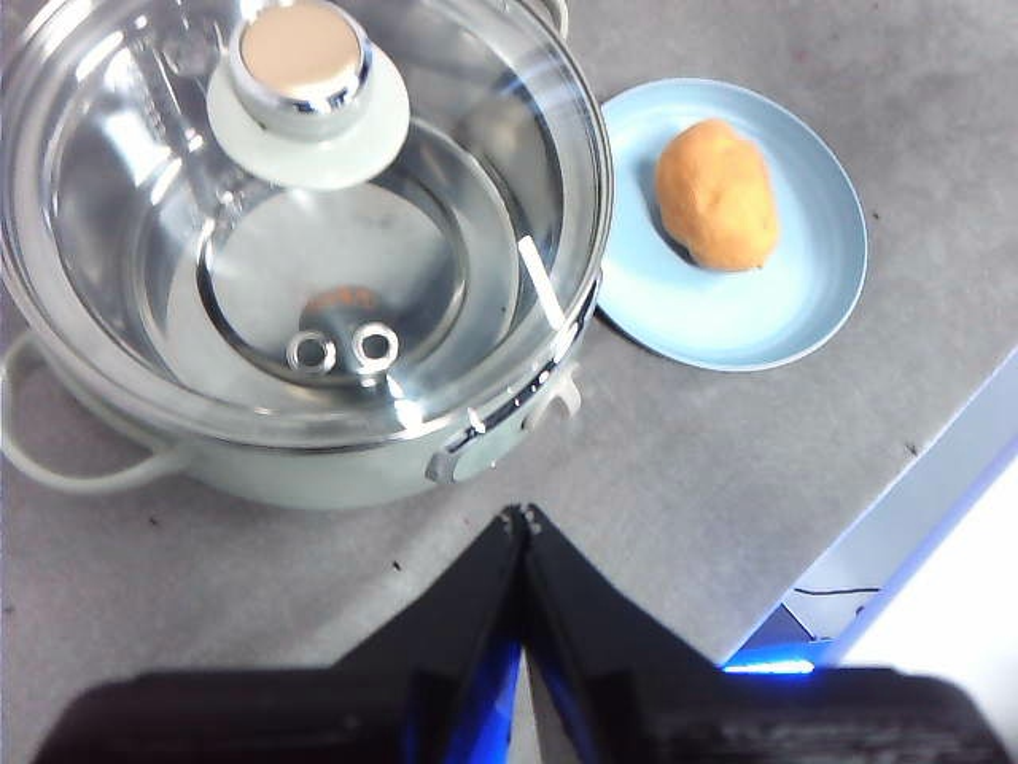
the sage-green steamer observed depth: 282 mm
spatial distance the light-blue plate at [748, 327] to the sage-green steamer at [303, 473]: 291 mm
the light-blue plate observed depth: 451 mm
estimated width of the orange-brown potato: 65 mm
